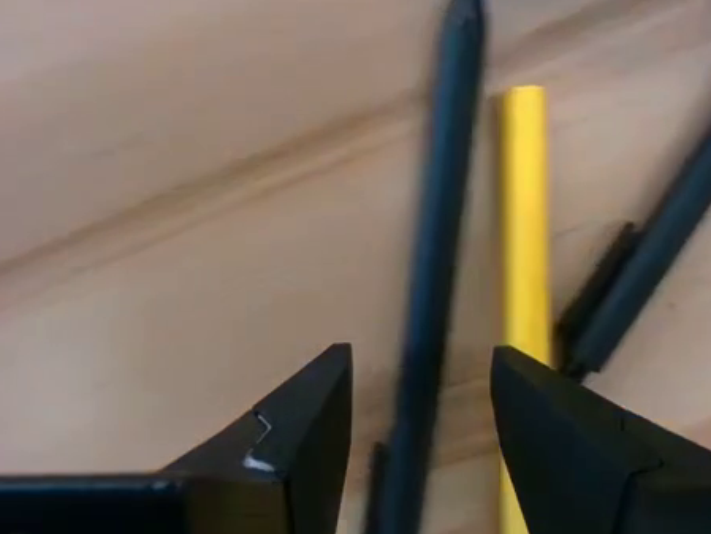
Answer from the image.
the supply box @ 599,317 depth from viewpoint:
No supply box in view.
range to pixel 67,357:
127 mm.
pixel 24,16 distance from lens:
115 mm.
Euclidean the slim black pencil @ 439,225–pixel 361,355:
40 mm.
